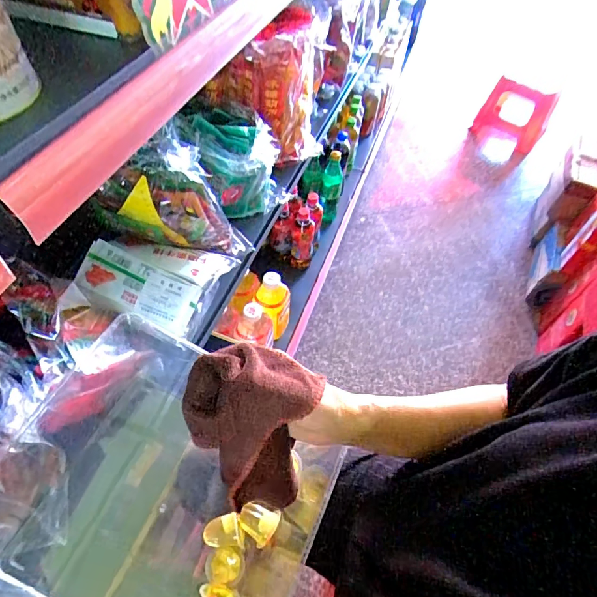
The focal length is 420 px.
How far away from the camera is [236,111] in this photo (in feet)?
2.471

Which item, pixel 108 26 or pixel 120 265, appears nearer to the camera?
pixel 108 26

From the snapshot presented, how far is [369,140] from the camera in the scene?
179.2cm

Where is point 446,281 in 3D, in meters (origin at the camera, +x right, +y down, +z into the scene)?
(0.538, -0.061, 1.517)

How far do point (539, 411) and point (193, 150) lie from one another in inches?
20.09

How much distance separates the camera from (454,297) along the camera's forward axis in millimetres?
1467

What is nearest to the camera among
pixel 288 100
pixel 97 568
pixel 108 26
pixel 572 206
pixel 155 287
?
pixel 108 26

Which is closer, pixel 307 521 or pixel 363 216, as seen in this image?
pixel 307 521

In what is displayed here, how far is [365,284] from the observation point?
1.453 meters

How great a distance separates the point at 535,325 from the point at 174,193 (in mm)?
1338

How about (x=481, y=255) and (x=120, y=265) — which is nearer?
(x=120, y=265)

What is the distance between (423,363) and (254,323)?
0.592m

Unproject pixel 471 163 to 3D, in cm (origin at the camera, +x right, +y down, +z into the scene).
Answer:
(87.2, -68.1, 209.8)

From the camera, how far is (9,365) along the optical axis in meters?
0.466

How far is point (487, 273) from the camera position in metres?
1.578

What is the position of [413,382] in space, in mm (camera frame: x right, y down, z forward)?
(335, 244, 1214)

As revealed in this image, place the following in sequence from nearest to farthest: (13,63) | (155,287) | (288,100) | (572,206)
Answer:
(13,63), (155,287), (288,100), (572,206)

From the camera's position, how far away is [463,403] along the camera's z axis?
419mm

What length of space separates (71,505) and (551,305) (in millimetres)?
1524

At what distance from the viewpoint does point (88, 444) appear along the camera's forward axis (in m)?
0.541

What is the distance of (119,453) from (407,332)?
100.9 cm

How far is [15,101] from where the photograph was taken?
0.288 m

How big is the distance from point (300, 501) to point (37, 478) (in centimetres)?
32.0
